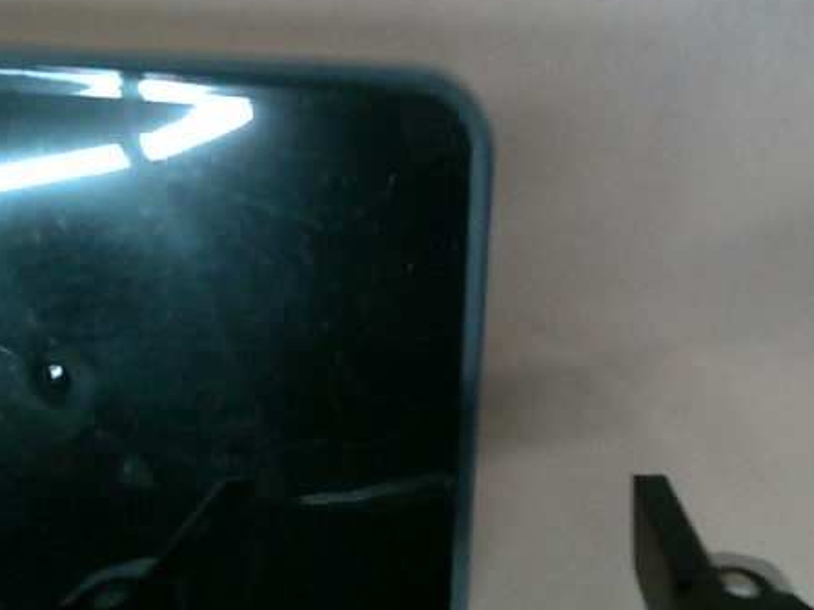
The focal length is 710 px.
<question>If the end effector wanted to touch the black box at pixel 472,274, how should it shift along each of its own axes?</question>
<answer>right by 0.5 centimetres / up by 4.2 centimetres / forward by 6.2 centimetres</answer>
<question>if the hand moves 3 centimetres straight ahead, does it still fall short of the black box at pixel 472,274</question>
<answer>yes</answer>
